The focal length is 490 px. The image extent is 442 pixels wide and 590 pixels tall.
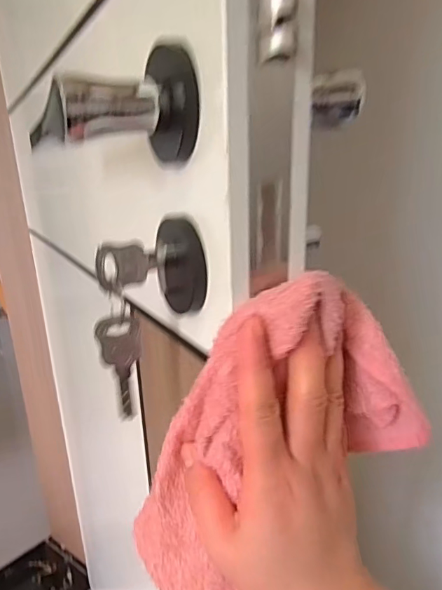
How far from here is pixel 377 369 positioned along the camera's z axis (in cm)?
27.2

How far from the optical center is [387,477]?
787 mm

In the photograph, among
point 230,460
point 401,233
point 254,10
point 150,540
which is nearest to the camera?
point 254,10

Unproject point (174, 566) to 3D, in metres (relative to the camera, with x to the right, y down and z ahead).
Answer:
(-0.027, 0.163, 0.273)

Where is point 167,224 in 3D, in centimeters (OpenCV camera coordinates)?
(-3.2, -3.8, 28.3)

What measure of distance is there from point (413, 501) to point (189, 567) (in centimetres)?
60.1

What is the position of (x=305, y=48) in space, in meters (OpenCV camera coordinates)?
(0.033, -0.100, 0.230)

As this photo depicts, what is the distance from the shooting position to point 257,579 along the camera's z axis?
236mm

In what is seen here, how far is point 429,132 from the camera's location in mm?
653

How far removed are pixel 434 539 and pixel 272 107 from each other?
2.453ft

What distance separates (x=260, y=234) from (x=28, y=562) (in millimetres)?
1366

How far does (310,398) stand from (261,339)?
0.139ft

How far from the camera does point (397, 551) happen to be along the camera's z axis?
0.78m

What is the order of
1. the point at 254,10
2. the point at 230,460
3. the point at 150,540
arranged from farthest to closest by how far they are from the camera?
the point at 150,540 → the point at 230,460 → the point at 254,10

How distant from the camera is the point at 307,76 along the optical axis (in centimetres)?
23.4

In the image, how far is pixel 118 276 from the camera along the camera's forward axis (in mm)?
262

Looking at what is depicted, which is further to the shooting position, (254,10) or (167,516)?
(167,516)

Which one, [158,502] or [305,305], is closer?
[305,305]

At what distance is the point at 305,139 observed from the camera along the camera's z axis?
240mm

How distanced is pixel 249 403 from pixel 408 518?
0.67 meters

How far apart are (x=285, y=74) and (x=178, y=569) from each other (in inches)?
10.36

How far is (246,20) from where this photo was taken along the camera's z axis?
0.21m

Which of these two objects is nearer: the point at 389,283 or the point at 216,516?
the point at 216,516
